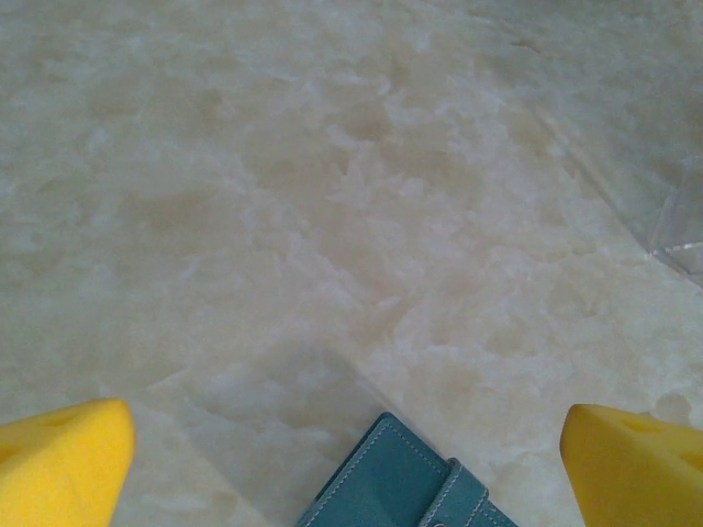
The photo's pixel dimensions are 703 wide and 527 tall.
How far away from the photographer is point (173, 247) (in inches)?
9.94

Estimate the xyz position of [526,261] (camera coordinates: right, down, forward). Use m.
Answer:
(0.123, -0.004, 0.292)

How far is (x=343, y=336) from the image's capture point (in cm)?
25.1

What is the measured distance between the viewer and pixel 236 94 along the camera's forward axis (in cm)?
30.1

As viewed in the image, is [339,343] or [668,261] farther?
[668,261]

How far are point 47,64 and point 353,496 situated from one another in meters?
0.327

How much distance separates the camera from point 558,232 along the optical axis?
30.6 centimetres

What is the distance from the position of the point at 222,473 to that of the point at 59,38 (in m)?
0.303

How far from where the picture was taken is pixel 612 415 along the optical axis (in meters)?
0.084

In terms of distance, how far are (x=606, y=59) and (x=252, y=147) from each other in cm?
33.3

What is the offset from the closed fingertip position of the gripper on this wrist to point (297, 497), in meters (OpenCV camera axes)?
(-0.025, 0.082, 0.122)

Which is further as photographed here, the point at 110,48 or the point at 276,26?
the point at 276,26

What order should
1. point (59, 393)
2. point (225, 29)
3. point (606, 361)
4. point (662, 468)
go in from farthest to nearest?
point (225, 29), point (606, 361), point (59, 393), point (662, 468)

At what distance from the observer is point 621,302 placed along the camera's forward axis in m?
0.293

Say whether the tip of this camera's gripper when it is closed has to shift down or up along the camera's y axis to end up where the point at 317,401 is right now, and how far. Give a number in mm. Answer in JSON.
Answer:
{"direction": "down", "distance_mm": 39}

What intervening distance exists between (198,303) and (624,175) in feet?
1.085

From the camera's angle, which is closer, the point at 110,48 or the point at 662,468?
the point at 662,468

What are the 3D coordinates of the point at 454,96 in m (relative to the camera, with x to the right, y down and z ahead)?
(0.086, -0.134, 0.336)

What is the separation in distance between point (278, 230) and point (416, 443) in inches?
5.72

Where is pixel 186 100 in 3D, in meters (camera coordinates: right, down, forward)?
(-0.107, -0.113, 0.292)

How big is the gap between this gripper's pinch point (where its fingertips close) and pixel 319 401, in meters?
0.147

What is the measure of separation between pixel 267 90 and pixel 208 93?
4.1 centimetres

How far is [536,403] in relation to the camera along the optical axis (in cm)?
25.6

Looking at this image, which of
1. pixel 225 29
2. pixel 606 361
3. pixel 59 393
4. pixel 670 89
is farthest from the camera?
pixel 670 89

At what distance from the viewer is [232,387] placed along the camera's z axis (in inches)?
9.06

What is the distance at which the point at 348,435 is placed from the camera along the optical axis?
9.10 inches

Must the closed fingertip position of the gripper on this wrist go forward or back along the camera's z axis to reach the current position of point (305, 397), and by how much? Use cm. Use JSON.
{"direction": "forward", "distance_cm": 14.1}
